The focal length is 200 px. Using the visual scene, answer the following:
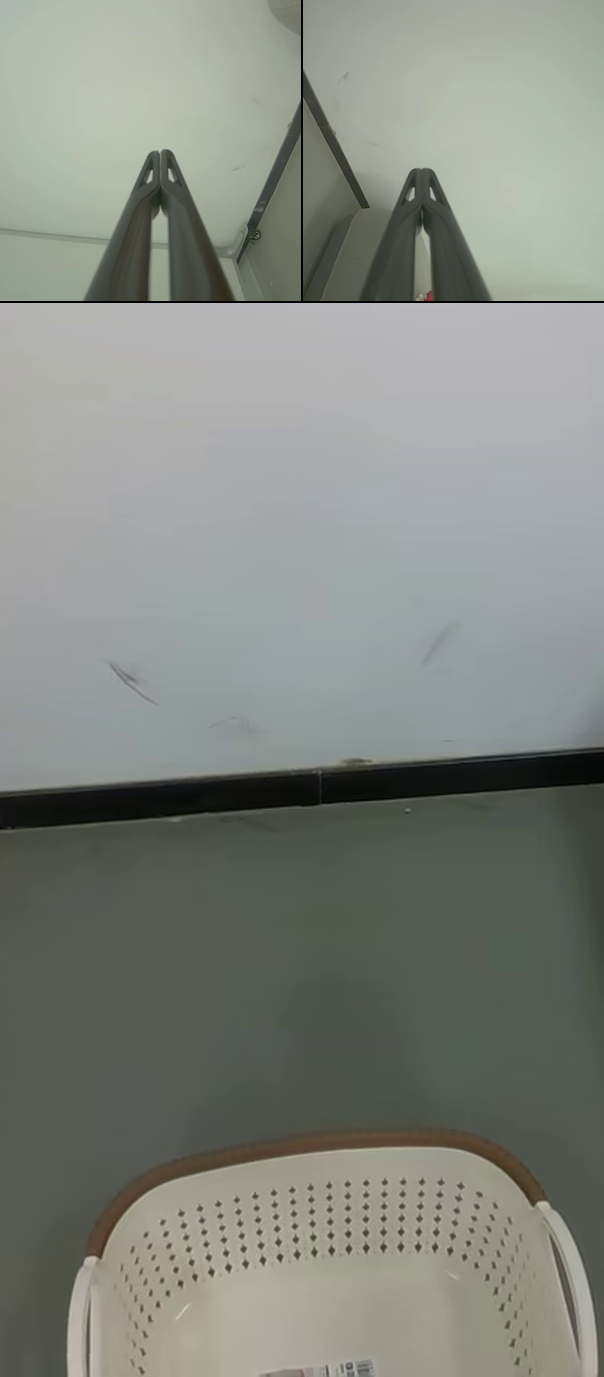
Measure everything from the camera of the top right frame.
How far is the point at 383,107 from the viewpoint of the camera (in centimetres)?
71.5

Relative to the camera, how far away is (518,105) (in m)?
0.632

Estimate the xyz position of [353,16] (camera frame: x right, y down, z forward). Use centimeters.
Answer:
(-29.6, -40.1, 57.7)

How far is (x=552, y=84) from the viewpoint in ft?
1.966

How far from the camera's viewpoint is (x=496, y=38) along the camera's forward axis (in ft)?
1.792

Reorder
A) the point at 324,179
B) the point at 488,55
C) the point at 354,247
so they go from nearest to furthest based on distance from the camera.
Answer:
1. the point at 488,55
2. the point at 354,247
3. the point at 324,179

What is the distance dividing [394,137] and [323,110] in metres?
0.277

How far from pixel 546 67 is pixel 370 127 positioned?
600mm

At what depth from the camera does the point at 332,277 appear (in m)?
0.576

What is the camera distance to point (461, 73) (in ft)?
1.961

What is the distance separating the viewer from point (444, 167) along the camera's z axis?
844 mm

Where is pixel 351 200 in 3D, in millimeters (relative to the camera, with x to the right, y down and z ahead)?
(-527, 258, 979)

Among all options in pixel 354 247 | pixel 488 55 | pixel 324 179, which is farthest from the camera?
pixel 324 179

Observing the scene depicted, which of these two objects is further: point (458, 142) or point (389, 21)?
point (458, 142)

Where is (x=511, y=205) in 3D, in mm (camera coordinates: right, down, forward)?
(245, 239, 897)

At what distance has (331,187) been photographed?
83.3cm

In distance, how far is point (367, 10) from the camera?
1.882 feet

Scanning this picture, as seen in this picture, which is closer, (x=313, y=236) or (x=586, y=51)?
(x=586, y=51)

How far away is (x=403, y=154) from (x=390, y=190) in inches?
8.17

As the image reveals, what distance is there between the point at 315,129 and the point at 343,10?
45.3 centimetres

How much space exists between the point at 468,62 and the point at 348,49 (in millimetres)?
383

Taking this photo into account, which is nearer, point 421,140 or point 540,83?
point 540,83

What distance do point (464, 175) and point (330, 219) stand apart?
0.608 metres
